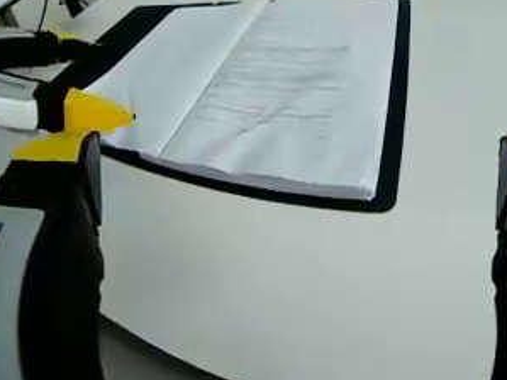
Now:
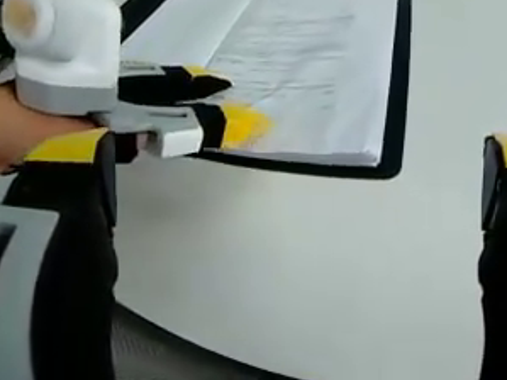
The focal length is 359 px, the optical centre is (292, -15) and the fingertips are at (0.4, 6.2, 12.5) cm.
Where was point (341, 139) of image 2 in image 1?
[337, 172]
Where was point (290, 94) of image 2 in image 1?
[287, 121]
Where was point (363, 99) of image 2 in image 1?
[359, 131]
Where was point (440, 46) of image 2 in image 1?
[437, 78]
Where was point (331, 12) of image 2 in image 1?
[328, 41]
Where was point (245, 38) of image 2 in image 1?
[242, 62]
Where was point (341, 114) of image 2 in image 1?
[337, 146]
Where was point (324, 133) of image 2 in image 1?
[320, 164]
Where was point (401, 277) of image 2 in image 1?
[395, 305]
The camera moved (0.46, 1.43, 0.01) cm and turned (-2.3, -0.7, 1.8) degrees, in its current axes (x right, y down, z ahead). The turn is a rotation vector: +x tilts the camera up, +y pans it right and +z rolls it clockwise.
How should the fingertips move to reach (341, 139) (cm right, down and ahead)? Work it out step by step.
Same point in image 1: (337, 172)
Lens distortion: too large to triangulate
Depth by eye ≈ 23.1 cm
Right of the camera ≈ 3.4 cm
Down from the camera ≈ 10.7 cm
Offset = (right, down, depth) - fingertips = (3.4, 10.7, 23.1) - (0.4, 6.2, 12.5) = (3.0, 4.5, 10.6) cm
Between the fingers? no
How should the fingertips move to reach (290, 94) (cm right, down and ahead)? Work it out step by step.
Same point in image 1: (287, 121)
Lens distortion: too large to triangulate
Depth by eye ≈ 28.8 cm
Right of the camera ≈ -0.1 cm
Down from the camera ≈ 9.0 cm
Offset = (right, down, depth) - fingertips = (-0.1, 9.0, 28.8) - (0.4, 6.2, 12.5) = (-0.5, 2.8, 16.3) cm
Between the fingers? no
